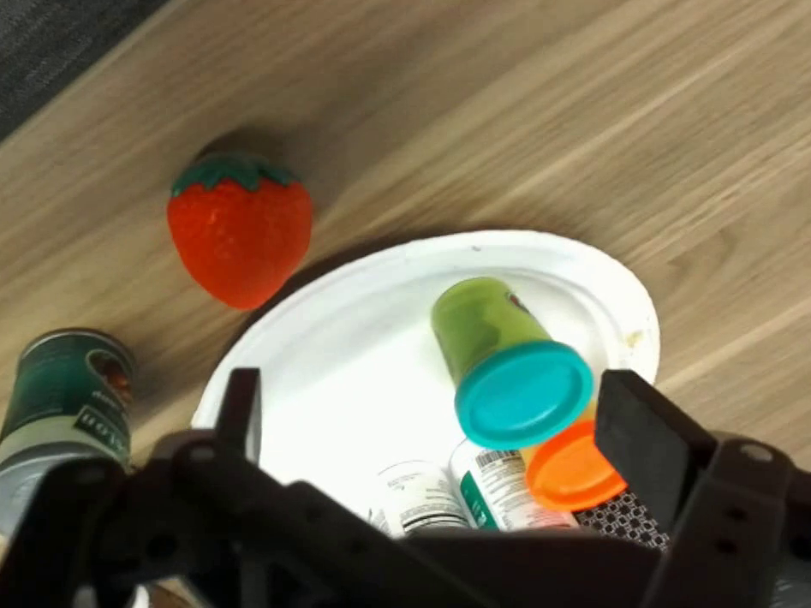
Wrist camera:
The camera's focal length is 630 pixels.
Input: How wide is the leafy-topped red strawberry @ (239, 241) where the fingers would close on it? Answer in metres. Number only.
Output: 0.046
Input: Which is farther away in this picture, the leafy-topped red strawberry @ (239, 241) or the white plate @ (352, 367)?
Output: white plate
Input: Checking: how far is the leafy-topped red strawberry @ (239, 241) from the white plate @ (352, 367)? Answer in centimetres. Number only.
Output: 10.9
